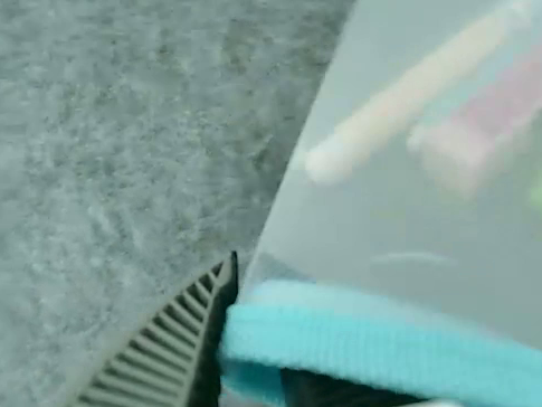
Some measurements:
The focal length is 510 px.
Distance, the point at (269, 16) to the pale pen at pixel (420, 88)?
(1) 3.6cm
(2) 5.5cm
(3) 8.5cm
(2) 5.5cm
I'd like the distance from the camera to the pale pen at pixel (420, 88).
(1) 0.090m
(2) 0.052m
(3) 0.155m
(3) 0.155m
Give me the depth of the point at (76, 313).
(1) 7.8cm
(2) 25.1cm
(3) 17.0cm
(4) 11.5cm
(3) 17.0cm
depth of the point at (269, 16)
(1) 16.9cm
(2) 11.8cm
(1) 16.9cm
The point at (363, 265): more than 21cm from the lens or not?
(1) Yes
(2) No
(2) No
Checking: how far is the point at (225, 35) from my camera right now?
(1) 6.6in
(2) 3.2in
(1) 6.6in
